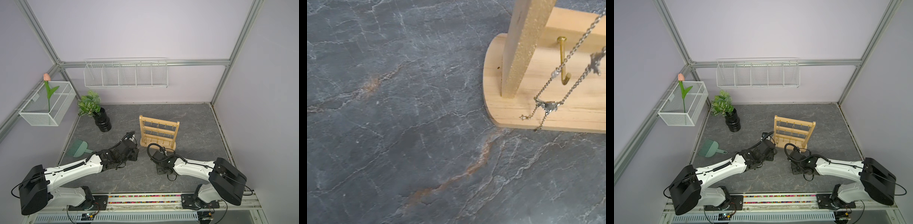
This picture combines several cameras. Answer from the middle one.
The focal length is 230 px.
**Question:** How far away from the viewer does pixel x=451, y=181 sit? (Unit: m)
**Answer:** 0.205 meters

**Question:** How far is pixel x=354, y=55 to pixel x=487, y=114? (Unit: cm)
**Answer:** 12.7 centimeters

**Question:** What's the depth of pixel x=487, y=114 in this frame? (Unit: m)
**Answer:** 0.222 meters

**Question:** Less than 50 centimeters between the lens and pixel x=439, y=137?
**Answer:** yes

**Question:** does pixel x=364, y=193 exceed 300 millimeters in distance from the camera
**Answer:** no

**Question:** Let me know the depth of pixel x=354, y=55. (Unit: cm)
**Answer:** 24.6 centimeters

